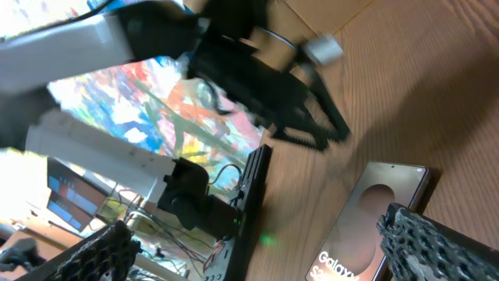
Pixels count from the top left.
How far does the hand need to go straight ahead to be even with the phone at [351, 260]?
around 11.5 cm

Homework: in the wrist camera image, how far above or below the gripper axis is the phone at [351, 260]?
15.2 cm down

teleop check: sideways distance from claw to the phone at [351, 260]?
10.7 cm to the right

